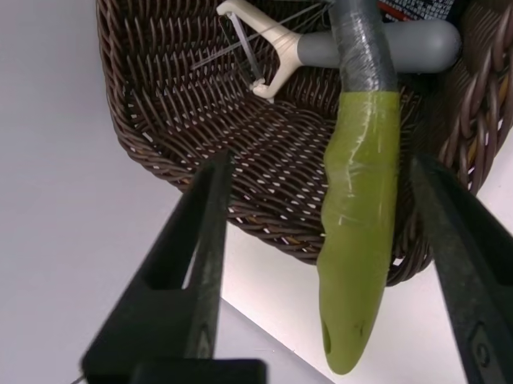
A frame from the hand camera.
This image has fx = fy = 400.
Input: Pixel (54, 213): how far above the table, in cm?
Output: 13.8
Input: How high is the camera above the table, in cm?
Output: 23.8
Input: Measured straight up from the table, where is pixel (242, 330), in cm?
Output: 2.3
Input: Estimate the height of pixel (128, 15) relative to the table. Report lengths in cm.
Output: 9.9
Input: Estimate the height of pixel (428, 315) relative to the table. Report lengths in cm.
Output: 0.0
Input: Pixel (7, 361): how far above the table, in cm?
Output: 19.4
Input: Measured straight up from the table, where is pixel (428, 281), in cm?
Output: 0.0
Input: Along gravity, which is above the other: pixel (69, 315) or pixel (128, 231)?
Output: pixel (69, 315)
